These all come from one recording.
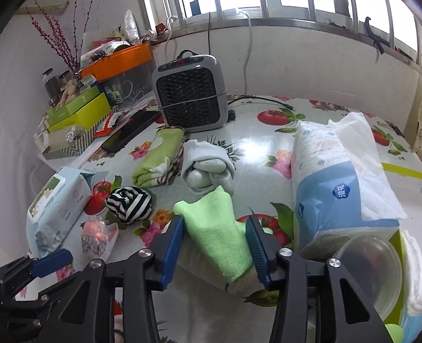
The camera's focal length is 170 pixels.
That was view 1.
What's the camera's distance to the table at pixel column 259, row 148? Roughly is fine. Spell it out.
Twenty-five centimetres.
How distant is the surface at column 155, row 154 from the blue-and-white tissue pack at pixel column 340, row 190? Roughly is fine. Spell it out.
Twenty-one centimetres.
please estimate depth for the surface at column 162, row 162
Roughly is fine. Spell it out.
Twenty-one centimetres.
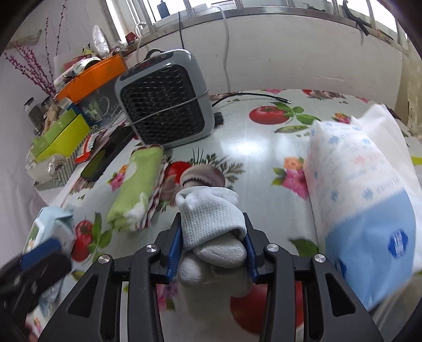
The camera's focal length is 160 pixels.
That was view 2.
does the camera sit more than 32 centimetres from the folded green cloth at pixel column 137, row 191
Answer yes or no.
No.
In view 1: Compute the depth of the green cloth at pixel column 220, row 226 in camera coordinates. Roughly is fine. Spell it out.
Eleven centimetres.
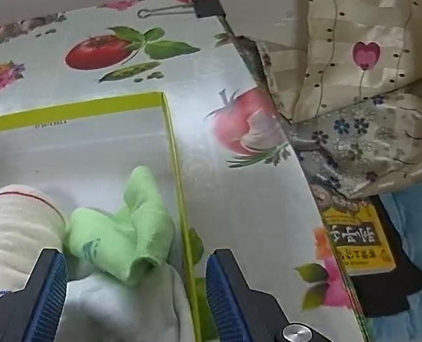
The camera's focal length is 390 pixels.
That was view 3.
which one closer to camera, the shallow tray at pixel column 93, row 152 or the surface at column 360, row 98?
The shallow tray at pixel column 93, row 152.
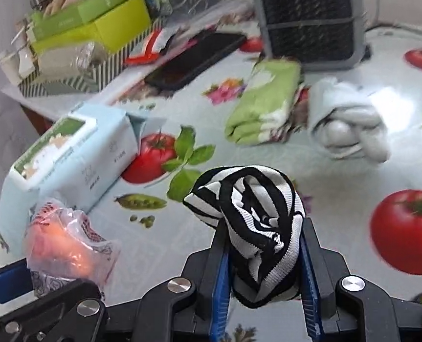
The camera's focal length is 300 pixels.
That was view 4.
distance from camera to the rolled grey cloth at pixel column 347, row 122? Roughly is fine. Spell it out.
Nineteen centimetres.
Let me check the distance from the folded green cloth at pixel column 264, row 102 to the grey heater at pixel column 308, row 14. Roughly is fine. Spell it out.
Twelve centimetres.
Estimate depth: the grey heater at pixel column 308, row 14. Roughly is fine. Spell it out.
Twenty-seven centimetres.
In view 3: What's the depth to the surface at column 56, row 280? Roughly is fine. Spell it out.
Ten centimetres.
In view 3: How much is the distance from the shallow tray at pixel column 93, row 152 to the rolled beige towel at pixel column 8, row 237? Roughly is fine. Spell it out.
Eleven centimetres.
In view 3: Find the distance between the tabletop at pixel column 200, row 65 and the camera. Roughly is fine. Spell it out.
Thirty-three centimetres.
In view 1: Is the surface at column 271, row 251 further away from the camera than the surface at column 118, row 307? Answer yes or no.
No.
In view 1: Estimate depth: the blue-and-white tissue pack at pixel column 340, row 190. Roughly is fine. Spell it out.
Nine centimetres.
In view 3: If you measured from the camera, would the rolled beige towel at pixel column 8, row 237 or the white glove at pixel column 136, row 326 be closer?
The white glove.
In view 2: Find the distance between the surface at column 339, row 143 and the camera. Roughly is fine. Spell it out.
Eight centimetres.
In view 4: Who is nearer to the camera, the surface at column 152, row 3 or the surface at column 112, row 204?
The surface at column 112, row 204.
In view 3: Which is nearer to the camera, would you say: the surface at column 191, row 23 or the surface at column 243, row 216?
The surface at column 243, row 216.
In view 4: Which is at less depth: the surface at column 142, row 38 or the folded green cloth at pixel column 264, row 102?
The folded green cloth at pixel column 264, row 102.
